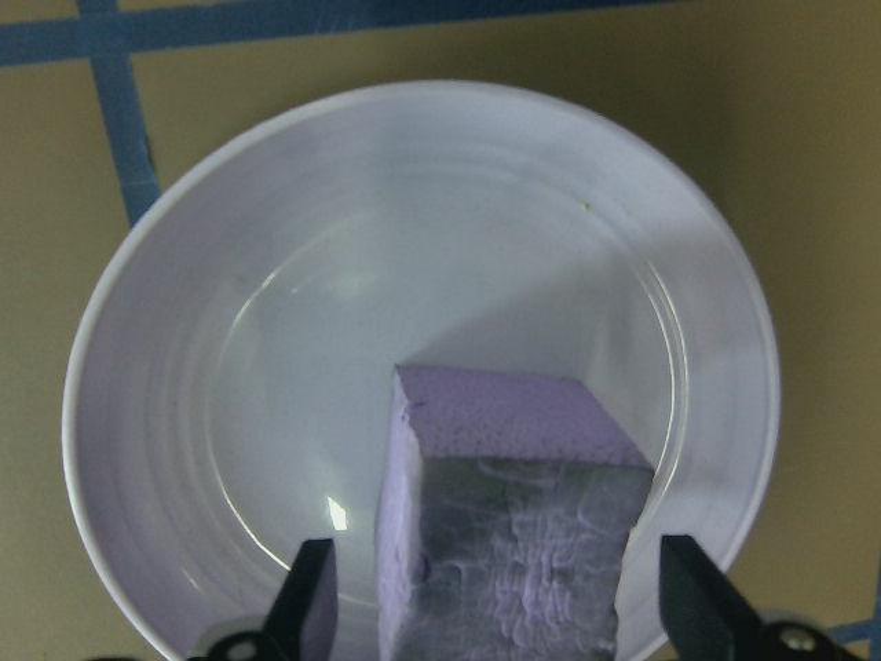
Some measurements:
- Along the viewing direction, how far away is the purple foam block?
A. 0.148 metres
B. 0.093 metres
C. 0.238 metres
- A
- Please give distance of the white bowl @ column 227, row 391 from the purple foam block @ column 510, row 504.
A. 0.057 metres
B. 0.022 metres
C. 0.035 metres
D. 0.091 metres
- D
